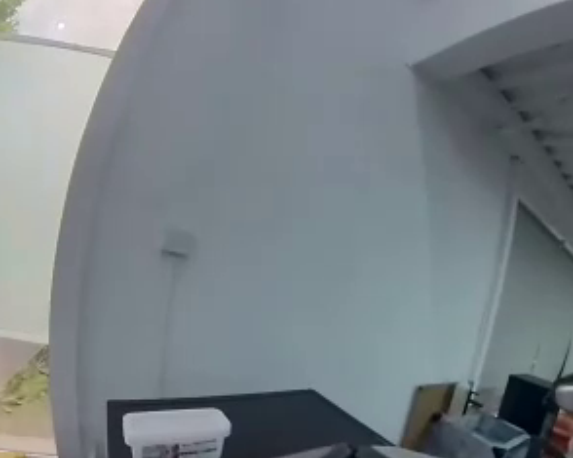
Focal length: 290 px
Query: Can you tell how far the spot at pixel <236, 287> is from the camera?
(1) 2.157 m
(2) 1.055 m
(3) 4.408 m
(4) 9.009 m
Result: (2)
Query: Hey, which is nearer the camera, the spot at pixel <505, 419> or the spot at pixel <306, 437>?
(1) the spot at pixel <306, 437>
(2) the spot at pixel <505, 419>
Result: (1)
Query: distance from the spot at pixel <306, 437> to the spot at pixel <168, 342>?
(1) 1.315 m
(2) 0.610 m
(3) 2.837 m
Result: (2)
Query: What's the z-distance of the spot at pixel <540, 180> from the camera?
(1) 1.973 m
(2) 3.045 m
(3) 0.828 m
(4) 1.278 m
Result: (1)
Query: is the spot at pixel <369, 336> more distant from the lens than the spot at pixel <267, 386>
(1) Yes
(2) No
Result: (1)
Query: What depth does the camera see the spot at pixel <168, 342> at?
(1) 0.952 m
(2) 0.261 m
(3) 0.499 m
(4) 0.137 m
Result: (1)
